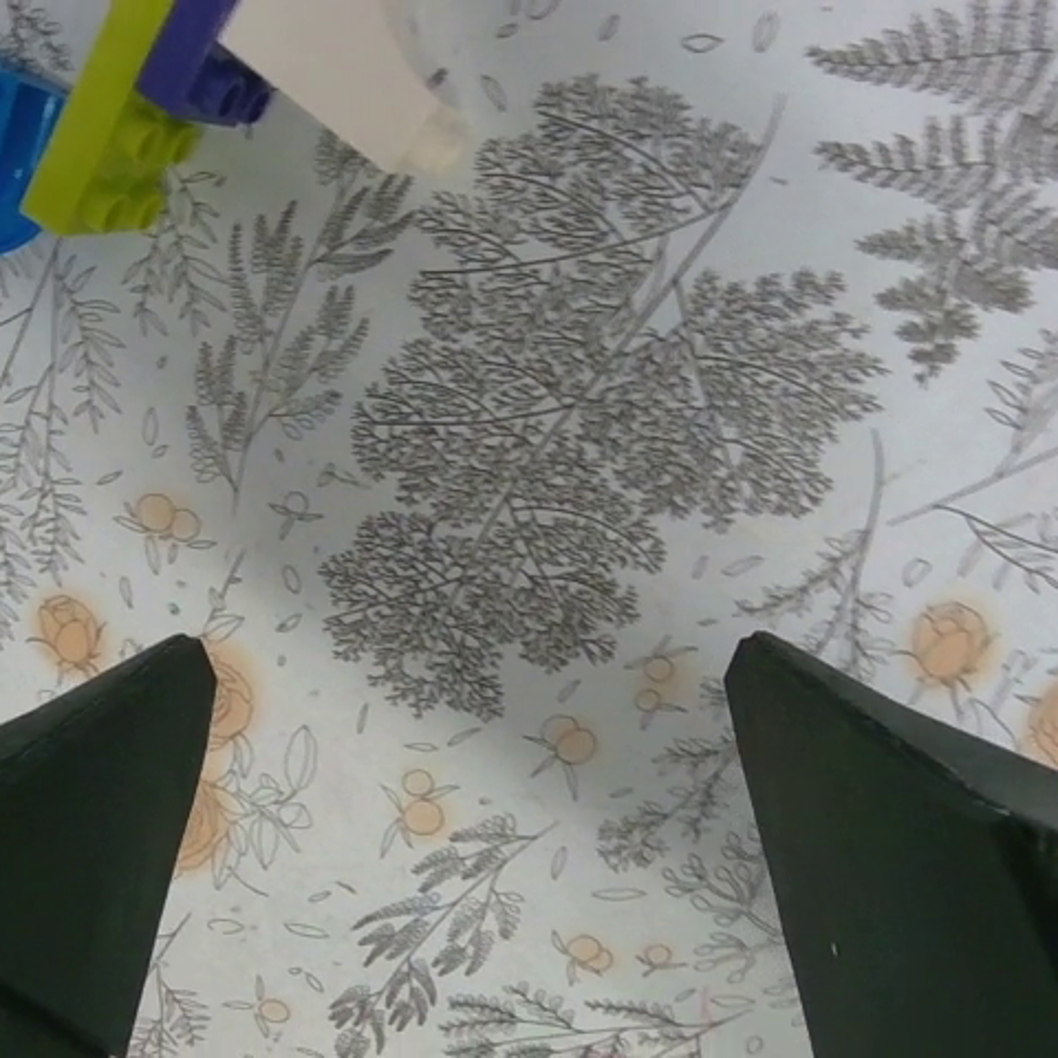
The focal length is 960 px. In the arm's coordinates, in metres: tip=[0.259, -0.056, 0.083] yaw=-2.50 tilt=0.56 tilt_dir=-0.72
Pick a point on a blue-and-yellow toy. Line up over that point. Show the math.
Blue-and-yellow toy: pixel (60, 111)
Where the gripper would land: (517, 508)
Gap right in the image ≈ -0.092 m
Gap up in the image ≈ 0.087 m
Image right, in the arm's axes = (cos(yaw), sin(yaw)) = (cos(-2.50), sin(-2.50)) = (-0.801, -0.598)
Image up, in the arm's axes = (-sin(yaw), cos(yaw)) = (0.598, -0.801)
Move = gap right × image right + gap up × image up = -0.092 × (-0.801, -0.598) + 0.087 × (0.598, -0.801) = (0.126, -0.015) m
Target = tip + move = (0.259, -0.056) + (0.126, -0.015) = (0.385, -0.071) m
Distance to move = √(0.126² + (-0.015)²) = 0.127 m
Already lined up (within 0.02 m)? 0.127 ≥ 0.02, so no
